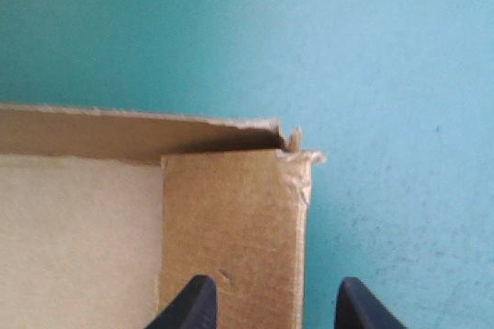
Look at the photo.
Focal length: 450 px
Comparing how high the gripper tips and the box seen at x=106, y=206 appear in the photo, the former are lower.
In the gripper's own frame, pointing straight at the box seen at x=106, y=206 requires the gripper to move down.
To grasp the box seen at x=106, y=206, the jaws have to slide left.
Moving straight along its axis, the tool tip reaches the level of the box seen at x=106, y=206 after 0.152 meters.
